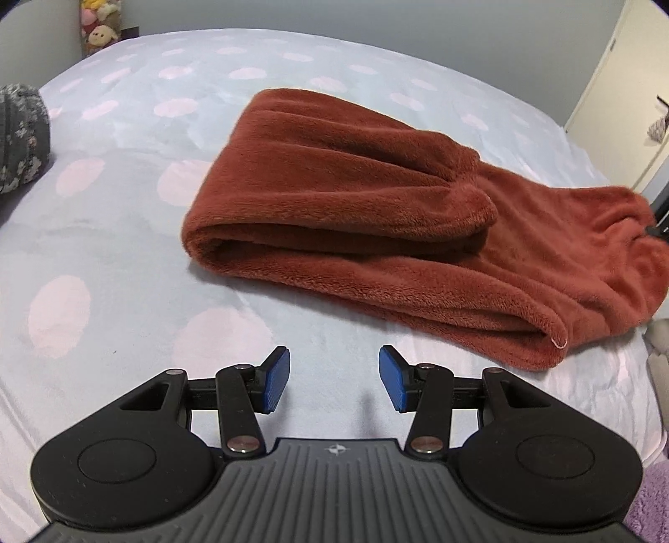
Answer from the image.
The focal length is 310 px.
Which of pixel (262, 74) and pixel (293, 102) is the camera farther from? pixel (262, 74)
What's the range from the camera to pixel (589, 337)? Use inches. 8.7
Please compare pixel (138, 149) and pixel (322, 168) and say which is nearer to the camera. pixel (322, 168)
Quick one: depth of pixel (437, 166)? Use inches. 10.2
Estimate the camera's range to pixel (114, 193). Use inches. 9.3
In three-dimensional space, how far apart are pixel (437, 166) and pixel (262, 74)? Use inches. 15.4
